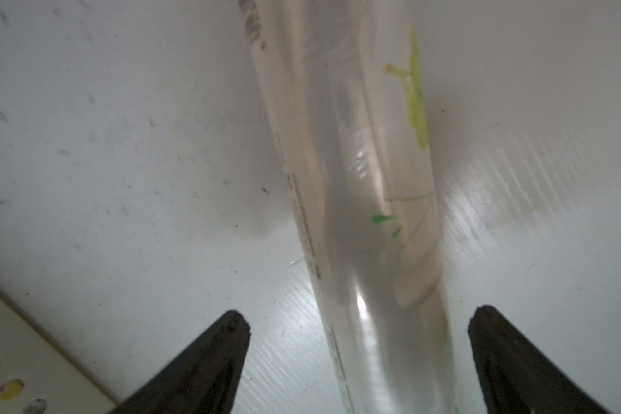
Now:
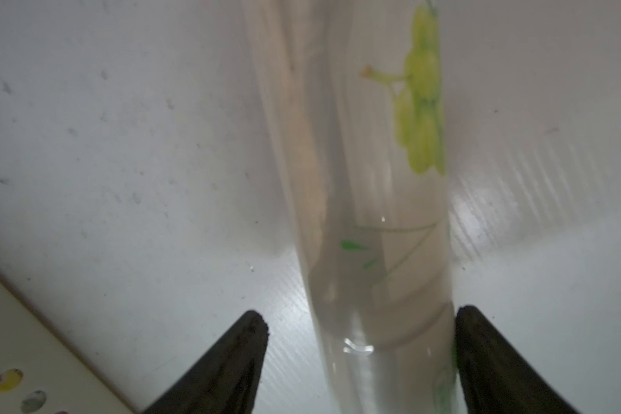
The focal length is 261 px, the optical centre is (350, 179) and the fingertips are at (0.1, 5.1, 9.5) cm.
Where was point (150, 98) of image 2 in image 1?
[133, 118]
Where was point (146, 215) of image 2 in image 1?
[135, 225]
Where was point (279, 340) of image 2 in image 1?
[264, 337]
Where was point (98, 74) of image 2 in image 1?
[86, 99]
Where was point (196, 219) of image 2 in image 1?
[181, 226]
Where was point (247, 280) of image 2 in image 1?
[232, 281]
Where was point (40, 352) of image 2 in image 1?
[40, 362]
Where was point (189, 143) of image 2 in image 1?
[171, 157]
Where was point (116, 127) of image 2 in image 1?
[104, 146]
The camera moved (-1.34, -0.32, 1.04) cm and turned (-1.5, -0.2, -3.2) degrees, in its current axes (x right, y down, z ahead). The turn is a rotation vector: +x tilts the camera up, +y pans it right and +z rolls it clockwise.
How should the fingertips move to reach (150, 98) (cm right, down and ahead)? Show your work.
Match in image 1: (133, 118)
Lens distortion: small
With the camera's turn undone = (133, 118) rotated by (1.5, 0.2, 3.2) degrees = (137, 99)
Parallax in x = 137 - 150 = -13 px
Pixels from centre = 137 - 350 = -213 px
Depth = (focal length * move right - pixels from centre * move ahead) / parallax = (261 * (-1.34) - (-213) * 1.04) / (-13) = (-349.74 - (-221.52)) / (-13) = -128.22 / (-13) = 9.9 cm
Right of the camera ~ -7.6 cm
Down from the camera ~ -2.9 cm
Offset = (right, down, depth) - fingertips = (-7.6, -2.9, 9.9) - (0.1, 5.1, 9.5) = (-7.7, -8.0, 0.4) cm
If I closed now, would that point be between the fingertips? no
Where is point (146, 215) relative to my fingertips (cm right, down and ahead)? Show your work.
Match in image 1: (135, 225)
Lens distortion: small
With the camera's turn undone = (135, 225) rotated by (1.5, 0.2, 3.2) degrees = (135, 206)
Parallax in x = 135 - 146 = -11 px
Pixels from centre = 135 - 350 = -215 px
Depth = (focal length * move right - pixels from centre * move ahead) / parallax = (261 * (-1.34) - (-215) * 1.04) / (-11) = (-349.74 - (-223.6)) / (-11) = -126.14 / (-11) = 11.5 cm
Right of the camera = (x - centre x) * depth / focal length = (146 - 350) * 11.5 / 261 = -9.0 cm
Down from the camera = (y - centre y) * depth / focal length = (215 - 179) * 11.5 / 261 = 1.6 cm
Offset = (right, down, depth) - fingertips = (-9.0, 1.6, 11.5) - (0.1, 5.1, 9.5) = (-9.1, -3.5, 2.0) cm
If I closed now, would that point be between the fingertips? no
